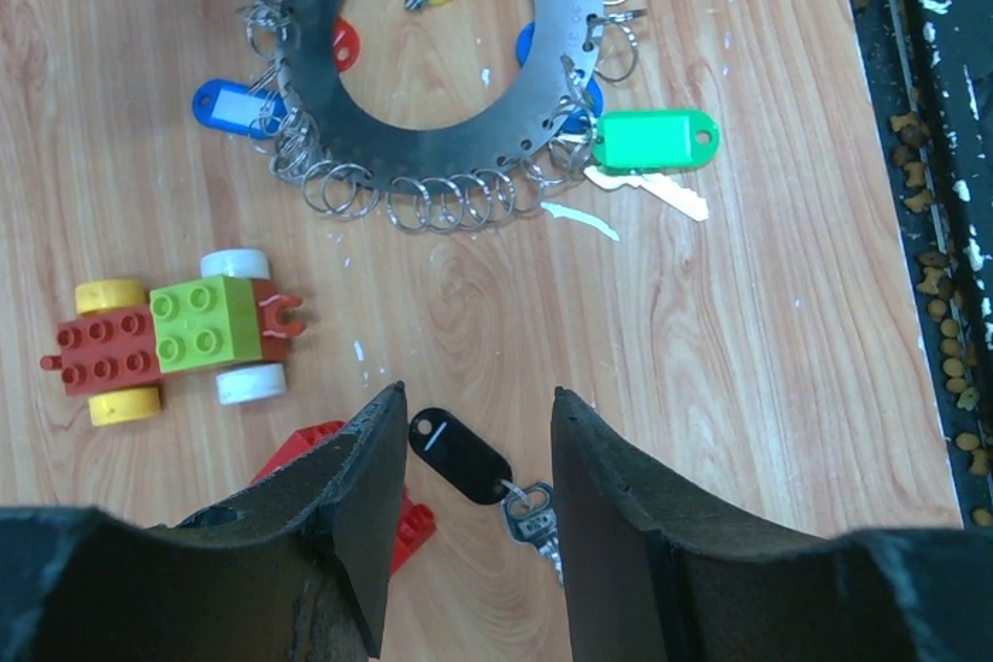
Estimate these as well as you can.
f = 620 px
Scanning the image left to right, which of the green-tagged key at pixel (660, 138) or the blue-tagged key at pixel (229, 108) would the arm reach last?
the green-tagged key
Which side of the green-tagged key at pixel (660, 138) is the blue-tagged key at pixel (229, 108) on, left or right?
left
